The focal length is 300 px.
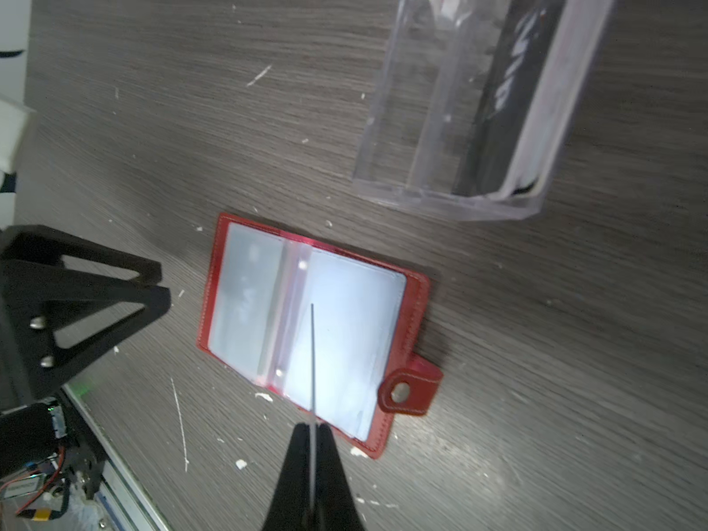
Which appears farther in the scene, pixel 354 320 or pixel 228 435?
pixel 228 435

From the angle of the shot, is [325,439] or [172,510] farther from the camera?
[172,510]

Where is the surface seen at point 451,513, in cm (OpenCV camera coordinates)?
(4.9, 12.1, 16.1)

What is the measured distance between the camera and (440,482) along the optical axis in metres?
0.163

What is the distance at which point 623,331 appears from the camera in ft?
0.441

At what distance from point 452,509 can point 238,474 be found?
0.158m

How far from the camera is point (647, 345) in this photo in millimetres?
132

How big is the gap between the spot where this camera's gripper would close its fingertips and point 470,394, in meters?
0.095

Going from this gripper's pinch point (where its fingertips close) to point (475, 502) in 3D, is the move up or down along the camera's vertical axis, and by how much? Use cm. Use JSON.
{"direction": "down", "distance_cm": 6.0}

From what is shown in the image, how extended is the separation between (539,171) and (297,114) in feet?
0.495

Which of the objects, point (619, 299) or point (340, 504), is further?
point (619, 299)

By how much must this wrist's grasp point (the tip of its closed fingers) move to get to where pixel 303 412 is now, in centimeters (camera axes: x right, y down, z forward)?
(-2.1, 4.0, 10.0)

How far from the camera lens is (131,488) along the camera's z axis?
0.281 metres

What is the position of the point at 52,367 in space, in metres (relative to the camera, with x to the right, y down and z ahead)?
(-0.156, 0.049, 0.135)

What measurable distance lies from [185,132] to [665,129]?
28.1cm

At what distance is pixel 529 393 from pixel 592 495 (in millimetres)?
43

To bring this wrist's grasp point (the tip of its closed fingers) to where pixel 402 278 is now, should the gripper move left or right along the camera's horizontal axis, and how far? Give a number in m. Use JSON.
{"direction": "right", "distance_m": 0.037}

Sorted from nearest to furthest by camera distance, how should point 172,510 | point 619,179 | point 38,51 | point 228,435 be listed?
1. point 619,179
2. point 228,435
3. point 172,510
4. point 38,51

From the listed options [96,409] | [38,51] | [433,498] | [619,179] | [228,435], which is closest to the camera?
[619,179]

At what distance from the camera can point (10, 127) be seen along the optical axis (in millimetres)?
123

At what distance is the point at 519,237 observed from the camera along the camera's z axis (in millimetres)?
147

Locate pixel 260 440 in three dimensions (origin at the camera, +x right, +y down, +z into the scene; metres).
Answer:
(-0.069, 0.121, 0.211)

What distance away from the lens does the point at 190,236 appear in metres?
0.233

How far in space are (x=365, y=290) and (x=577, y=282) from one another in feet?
0.308

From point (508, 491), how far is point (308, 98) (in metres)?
0.227

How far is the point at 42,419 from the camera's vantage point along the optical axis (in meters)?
0.304

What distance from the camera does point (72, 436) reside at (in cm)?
31.4
